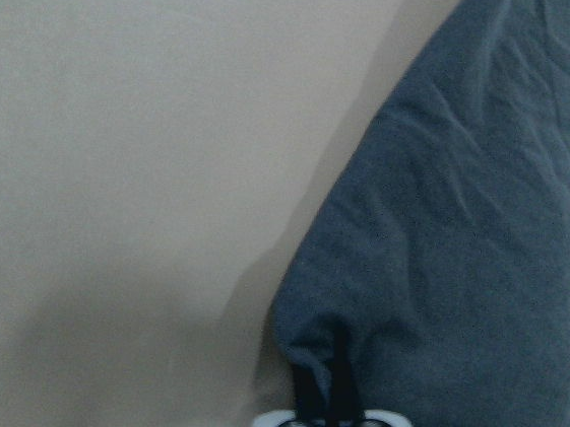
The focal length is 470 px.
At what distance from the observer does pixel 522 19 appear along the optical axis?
226 millimetres

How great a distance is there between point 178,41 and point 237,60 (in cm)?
2.1

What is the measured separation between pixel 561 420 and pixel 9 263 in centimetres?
22.6

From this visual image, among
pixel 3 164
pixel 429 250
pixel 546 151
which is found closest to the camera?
pixel 3 164

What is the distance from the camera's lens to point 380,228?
0.184m

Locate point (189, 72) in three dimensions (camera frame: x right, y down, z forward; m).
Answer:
(-0.032, -0.048, 0.161)

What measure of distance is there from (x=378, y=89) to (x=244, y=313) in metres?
0.107

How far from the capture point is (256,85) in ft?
0.564

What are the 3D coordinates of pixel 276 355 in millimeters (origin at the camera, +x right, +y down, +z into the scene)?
(-3, 52, 171)

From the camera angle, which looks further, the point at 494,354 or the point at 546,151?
the point at 546,151

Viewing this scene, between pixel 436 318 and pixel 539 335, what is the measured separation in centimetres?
5.4

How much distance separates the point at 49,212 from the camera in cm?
14.0

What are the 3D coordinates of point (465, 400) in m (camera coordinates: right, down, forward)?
(0.072, 0.074, 0.186)

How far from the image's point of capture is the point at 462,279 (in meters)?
0.195

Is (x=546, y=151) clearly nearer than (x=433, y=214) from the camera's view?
No

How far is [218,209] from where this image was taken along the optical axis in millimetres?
164

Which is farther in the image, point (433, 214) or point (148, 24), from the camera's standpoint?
point (433, 214)

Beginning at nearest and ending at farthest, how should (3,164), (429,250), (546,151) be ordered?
(3,164) < (429,250) < (546,151)

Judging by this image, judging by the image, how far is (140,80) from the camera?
6.04 inches

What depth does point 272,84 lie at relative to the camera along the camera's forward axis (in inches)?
6.89

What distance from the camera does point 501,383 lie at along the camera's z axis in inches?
7.63

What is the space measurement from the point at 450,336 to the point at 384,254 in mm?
44

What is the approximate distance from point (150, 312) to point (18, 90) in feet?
0.253
